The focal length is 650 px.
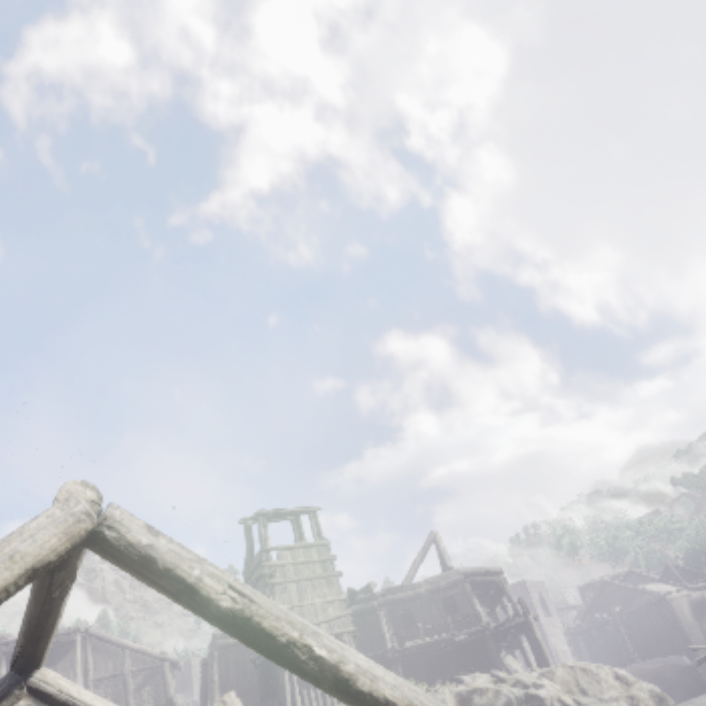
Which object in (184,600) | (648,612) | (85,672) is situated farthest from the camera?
(648,612)

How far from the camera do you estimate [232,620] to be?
19.5ft

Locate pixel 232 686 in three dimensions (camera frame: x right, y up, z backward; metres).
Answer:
(-6.71, -17.86, -35.86)

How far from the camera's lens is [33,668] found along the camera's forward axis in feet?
29.0

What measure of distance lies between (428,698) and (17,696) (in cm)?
575

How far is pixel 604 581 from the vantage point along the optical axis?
6770 cm

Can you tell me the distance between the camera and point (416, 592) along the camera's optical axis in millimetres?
37020

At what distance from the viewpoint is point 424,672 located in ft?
115

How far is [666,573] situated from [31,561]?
277 ft

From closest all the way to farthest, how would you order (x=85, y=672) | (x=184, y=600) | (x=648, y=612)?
1. (x=184, y=600)
2. (x=85, y=672)
3. (x=648, y=612)

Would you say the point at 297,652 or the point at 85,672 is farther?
the point at 85,672

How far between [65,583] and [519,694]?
20.4 meters

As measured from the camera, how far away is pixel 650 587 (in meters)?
65.7

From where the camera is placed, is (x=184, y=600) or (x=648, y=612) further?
(x=648, y=612)

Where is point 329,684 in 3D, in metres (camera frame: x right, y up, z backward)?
(-0.26, -3.01, -6.16)

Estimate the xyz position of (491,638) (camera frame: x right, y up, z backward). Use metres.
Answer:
(6.45, -13.88, -33.53)

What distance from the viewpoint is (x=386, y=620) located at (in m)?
36.5

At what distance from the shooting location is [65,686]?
29.5 feet

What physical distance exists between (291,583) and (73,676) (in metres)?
22.7

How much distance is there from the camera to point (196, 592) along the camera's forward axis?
587 centimetres

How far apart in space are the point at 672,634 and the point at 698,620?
4.17 m

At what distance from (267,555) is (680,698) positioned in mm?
33812

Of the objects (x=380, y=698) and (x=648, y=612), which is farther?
(x=648, y=612)
